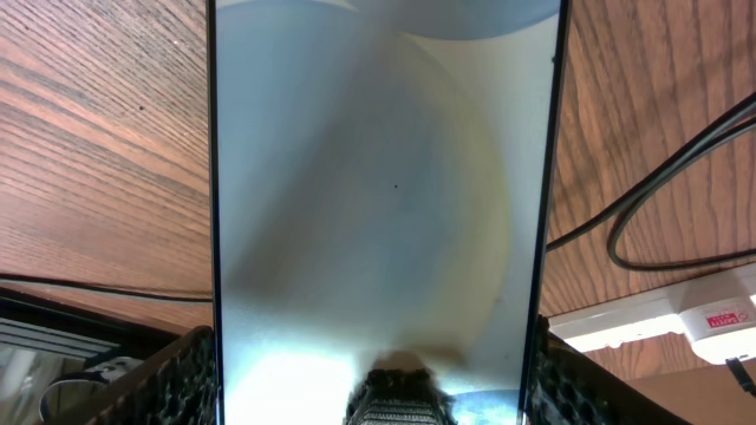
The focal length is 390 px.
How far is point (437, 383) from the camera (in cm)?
8.9
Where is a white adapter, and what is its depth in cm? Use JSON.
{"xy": [702, 307], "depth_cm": 29.5}
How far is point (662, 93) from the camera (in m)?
0.16
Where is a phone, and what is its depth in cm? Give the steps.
Pixel: (384, 99)
Edges: (213, 211), (547, 211)
Size in the image = 547 - 213 = 334 px
True size ≈ 7.1 cm
Depth = focal length × true size / size in the image = 390 × 7.1 / 334 = 8.3 cm
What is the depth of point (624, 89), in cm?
16.0
